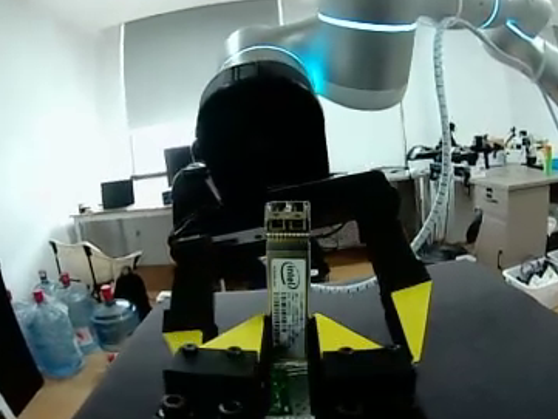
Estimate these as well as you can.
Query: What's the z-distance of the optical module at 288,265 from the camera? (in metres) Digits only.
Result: 0.10
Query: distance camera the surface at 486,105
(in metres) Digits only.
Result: 2.65
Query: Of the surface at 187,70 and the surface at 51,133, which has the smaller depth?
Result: surface at 51,133
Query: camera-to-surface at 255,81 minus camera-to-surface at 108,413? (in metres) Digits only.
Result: -0.15
